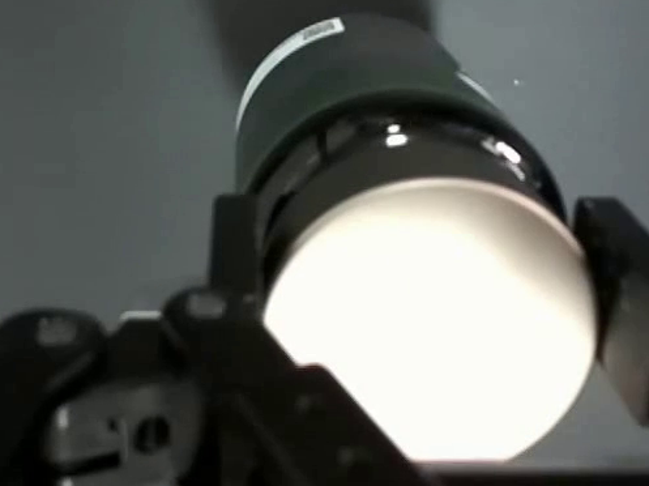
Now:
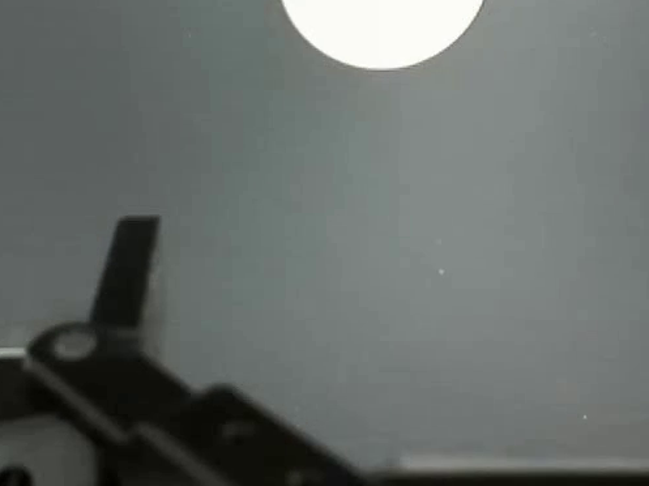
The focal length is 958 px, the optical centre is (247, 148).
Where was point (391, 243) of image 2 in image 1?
out of view
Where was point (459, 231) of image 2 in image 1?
out of view
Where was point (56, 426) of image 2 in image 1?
on the gripper
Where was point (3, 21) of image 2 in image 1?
out of view
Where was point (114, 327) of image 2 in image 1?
on the gripper
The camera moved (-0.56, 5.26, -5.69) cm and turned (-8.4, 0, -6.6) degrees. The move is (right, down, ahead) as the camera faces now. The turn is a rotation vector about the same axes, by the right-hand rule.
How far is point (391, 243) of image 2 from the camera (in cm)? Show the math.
In image 1: out of view, so can't triangulate
Estimated depth ≈ 43.5 cm
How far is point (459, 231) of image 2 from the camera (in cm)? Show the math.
In image 1: out of view, so can't triangulate
Estimated depth ≈ 42.7 cm
